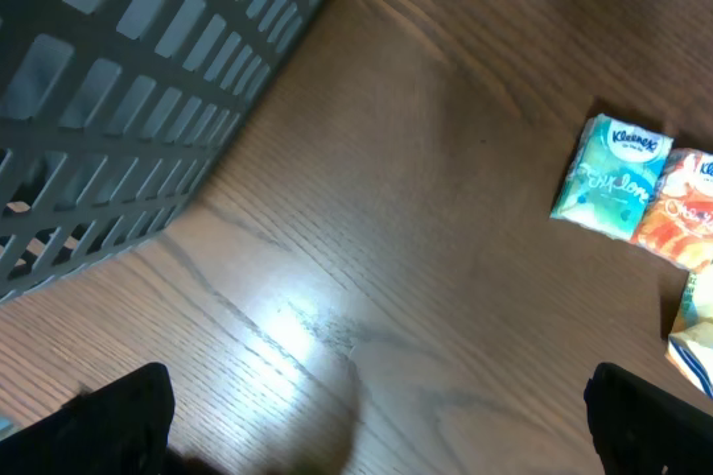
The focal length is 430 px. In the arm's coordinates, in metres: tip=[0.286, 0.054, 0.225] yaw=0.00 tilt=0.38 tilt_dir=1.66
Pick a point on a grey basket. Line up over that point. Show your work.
Grey basket: pixel (106, 87)
Spot straight below the gripper: (384, 259)
Gap right in the picture: about -0.098 m
Gap up in the picture: about 0.082 m
Picture right, in the arm's axes = (cos(yaw), sin(yaw)) = (cos(0.00), sin(0.00)) = (1.000, 0.000)
Picture up, in the arm's axes = (-sin(yaw), cos(yaw)) = (0.000, 1.000)
Move = gap right * picture right + gap up * picture up = -0.098 * (1.000, 0.000) + 0.082 * (0.000, 1.000) = (-0.098, 0.082) m
Target = tip + move = (0.286, 0.054) + (-0.098, 0.082) = (0.188, 0.136) m
Length of the move = sqrt((-0.098)^2 + 0.082^2) = 0.128 m
Lined up already (within 0.02 m)? 0.128 >= 0.02, so no
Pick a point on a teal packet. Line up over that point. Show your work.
Teal packet: pixel (623, 152)
Spot straight below the gripper: (384, 259)
Gap right in the picture: about 0.158 m
Gap up in the picture: about 0.077 m
Picture right, in the arm's axes = (cos(yaw), sin(yaw)) = (cos(0.00), sin(0.00)) = (1.000, 0.000)
Picture up, in the arm's axes = (-sin(yaw), cos(yaw)) = (0.000, 1.000)
Move = gap right * picture right + gap up * picture up = 0.158 * (1.000, 0.000) + 0.077 * (0.000, 1.000) = (0.158, 0.077) m
Target = tip + move = (0.286, 0.054) + (0.158, 0.077) = (0.444, 0.131) m
Length of the move = sqrt(0.158^2 + 0.077^2) = 0.176 m
Lined up already (within 0.02 m)? 0.176 >= 0.02, so no
